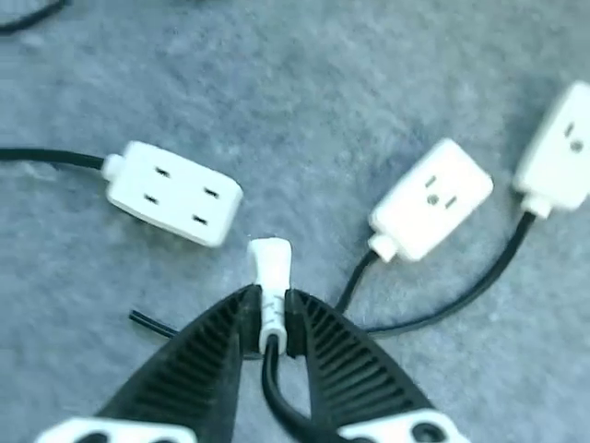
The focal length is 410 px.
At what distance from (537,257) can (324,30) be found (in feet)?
0.483

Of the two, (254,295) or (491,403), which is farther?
(491,403)

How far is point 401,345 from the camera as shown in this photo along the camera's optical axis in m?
0.189

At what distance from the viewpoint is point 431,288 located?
0.191 m

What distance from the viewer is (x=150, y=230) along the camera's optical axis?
7.39 inches

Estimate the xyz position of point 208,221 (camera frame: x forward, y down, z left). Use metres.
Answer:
(0.172, 0.000, 0.041)

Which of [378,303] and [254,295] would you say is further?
[378,303]

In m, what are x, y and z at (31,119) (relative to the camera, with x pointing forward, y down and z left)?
(0.190, -0.047, 0.125)

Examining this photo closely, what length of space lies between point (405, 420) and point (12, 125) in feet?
0.674

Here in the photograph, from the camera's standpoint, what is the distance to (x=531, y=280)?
193 mm

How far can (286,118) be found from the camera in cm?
19.6

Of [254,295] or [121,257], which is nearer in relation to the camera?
[254,295]

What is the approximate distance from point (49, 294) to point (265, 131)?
0.120 meters

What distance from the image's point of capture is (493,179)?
19.8 centimetres

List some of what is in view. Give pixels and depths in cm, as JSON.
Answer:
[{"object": "white two-socket outlet block", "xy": [173, 192], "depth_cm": 17.2}, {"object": "small white plug", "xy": [269, 263], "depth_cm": 13.9}]

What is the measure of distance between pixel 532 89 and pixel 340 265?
0.421ft

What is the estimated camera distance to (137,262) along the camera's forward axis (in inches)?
7.33

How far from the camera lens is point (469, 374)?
0.620ft
